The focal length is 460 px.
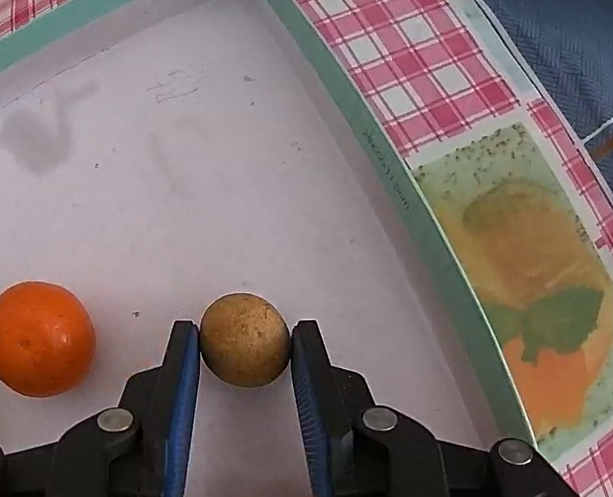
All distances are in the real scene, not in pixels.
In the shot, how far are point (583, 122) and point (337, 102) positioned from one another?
0.110 m

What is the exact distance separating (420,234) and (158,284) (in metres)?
0.085

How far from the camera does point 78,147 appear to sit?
15.9 cm

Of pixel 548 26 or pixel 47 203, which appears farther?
pixel 548 26

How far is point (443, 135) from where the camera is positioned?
162 millimetres

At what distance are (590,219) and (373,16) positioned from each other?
0.121 metres

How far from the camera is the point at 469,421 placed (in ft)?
0.427

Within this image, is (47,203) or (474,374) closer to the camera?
(474,374)

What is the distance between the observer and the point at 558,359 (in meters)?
0.138

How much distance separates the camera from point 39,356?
11.0 cm

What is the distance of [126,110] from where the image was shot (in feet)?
0.532

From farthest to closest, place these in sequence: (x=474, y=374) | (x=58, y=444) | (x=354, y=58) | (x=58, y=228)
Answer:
1. (x=354, y=58)
2. (x=58, y=228)
3. (x=474, y=374)
4. (x=58, y=444)

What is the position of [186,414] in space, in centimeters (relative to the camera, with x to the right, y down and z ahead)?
(-2.5, 3.6, 9.1)

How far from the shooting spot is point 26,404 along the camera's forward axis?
0.435ft

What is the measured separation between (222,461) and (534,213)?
13.6 cm

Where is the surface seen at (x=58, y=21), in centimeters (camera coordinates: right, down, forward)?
(-9.9, -9.3, 14.8)

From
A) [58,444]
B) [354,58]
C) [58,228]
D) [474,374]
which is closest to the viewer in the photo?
[58,444]

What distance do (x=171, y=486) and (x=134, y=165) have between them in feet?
0.396

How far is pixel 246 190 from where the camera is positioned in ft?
0.499

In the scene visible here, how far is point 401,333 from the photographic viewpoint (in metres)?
0.139

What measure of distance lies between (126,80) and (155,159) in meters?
0.042

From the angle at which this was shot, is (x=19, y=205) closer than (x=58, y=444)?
No

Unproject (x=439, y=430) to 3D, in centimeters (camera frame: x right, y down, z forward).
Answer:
(4.3, 5.7, 13.1)
